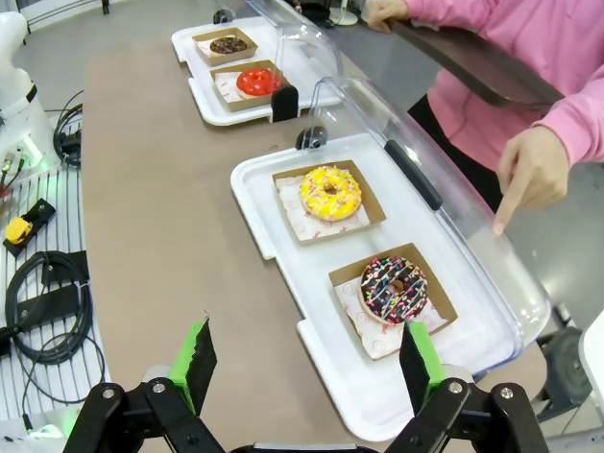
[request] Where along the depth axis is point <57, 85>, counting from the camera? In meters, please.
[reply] about 2.085m
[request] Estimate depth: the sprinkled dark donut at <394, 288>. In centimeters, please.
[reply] about 44.1cm
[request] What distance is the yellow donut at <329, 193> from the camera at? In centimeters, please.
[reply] about 53.2cm
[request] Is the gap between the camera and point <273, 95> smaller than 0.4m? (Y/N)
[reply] N
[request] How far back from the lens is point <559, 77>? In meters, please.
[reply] about 0.469m
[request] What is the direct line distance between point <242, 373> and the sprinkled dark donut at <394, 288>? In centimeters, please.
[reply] about 22.4cm
